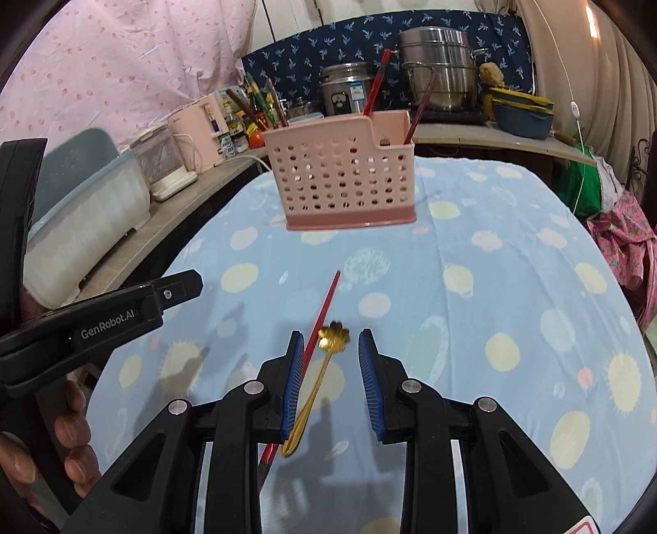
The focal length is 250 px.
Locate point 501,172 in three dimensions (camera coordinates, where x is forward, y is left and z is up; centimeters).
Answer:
(40.4, -35.2, 21.3)

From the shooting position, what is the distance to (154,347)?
24.5cm

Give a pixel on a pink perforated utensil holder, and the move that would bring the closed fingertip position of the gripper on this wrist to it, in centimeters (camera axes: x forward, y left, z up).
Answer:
[343, 177], offset (16.6, -1.5, 15.7)

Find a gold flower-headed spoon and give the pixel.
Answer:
(335, 339)

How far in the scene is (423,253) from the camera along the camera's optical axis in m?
0.27

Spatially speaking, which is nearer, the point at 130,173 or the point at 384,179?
the point at 384,179

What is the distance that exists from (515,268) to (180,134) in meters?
0.88

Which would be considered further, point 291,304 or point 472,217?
point 472,217

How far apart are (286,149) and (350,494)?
13.62 inches

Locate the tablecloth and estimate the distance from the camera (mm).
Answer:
(513, 308), 191 mm

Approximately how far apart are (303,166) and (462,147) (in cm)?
53.7

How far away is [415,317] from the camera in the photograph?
0.21 m

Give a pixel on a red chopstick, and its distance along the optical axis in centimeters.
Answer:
(324, 310), 24.2 centimeters

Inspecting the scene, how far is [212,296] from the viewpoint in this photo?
0.953ft

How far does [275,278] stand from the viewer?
29.1 cm

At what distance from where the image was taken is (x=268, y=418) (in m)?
0.07

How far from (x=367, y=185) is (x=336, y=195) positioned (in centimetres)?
4.1

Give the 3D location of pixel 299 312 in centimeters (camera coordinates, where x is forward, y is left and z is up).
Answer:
(24.8, 3.0, -3.6)

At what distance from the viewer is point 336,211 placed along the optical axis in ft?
1.08

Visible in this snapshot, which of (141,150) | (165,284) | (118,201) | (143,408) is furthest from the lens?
(141,150)

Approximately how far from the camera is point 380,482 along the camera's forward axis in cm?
12.3
